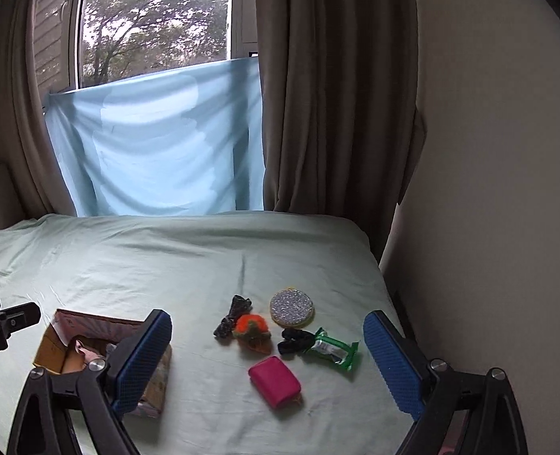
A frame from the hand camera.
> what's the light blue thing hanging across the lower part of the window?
a piece of cloth
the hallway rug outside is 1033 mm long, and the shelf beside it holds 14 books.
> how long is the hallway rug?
the hallway rug is 1033 mm long.
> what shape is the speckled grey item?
round, like a disc
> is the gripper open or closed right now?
the gripper is open.
> How far is point (291, 220) from me, looking through this camera?
82.6 centimeters.
> Less than 40 centimeters between the lens and point (303, 212)?
No.
